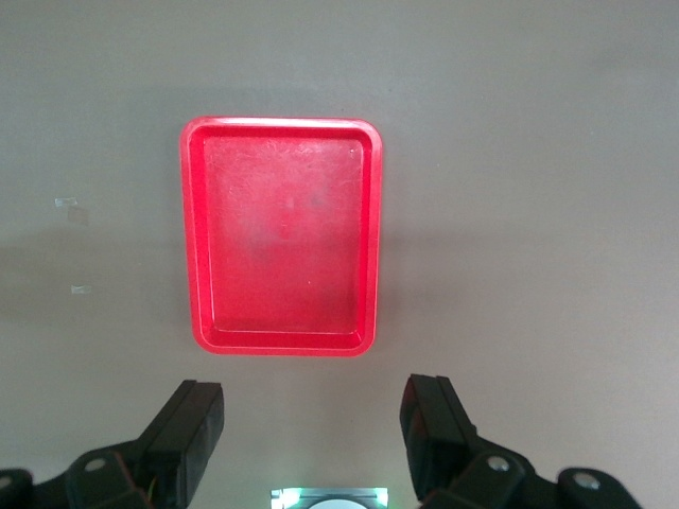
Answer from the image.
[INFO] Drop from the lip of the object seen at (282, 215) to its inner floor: 28 millimetres
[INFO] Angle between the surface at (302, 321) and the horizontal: 0 degrees
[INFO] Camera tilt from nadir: 13 degrees
